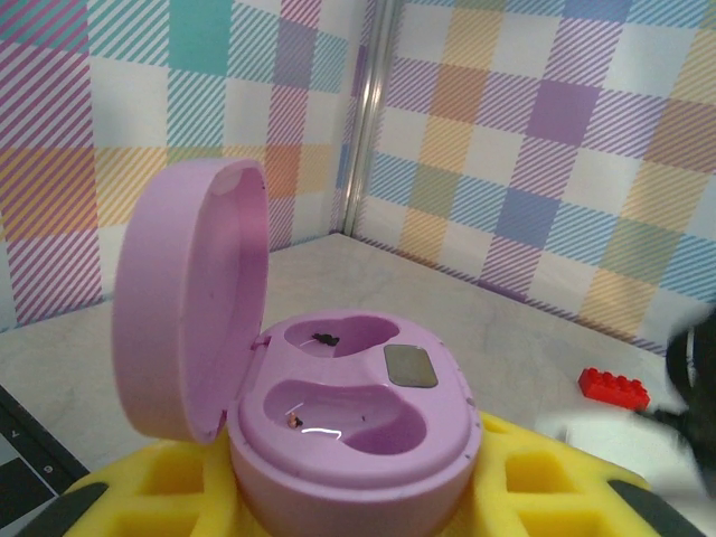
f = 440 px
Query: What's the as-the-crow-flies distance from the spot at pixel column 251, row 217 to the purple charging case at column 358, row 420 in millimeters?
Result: 48 millimeters
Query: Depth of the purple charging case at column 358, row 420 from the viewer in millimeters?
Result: 70 millimeters
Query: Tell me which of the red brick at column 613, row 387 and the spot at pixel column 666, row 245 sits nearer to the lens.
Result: The red brick at column 613, row 387
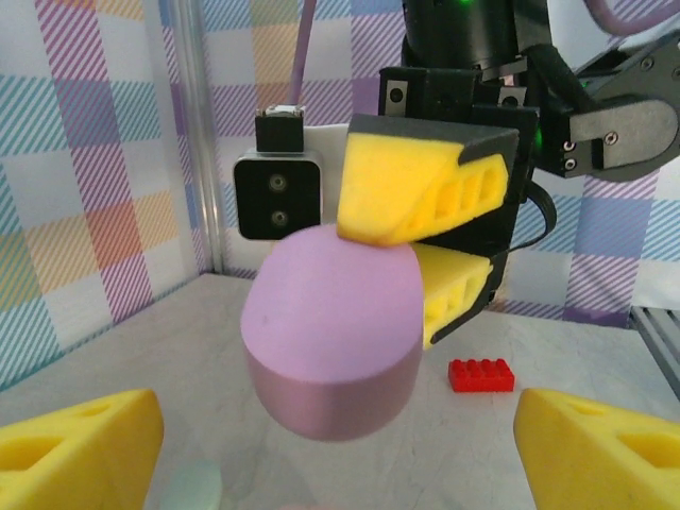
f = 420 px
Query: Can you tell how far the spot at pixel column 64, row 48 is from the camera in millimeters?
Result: 537 millimeters
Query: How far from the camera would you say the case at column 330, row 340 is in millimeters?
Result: 82 millimeters
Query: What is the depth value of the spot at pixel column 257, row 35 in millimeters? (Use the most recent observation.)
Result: 696 millimeters
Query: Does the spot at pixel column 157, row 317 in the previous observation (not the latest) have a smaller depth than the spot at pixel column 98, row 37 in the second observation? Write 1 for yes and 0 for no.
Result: 1
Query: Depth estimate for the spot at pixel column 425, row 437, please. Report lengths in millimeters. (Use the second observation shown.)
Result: 391 millimeters
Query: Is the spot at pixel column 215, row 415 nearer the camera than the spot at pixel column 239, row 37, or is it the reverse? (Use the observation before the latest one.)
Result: The spot at pixel column 215, row 415
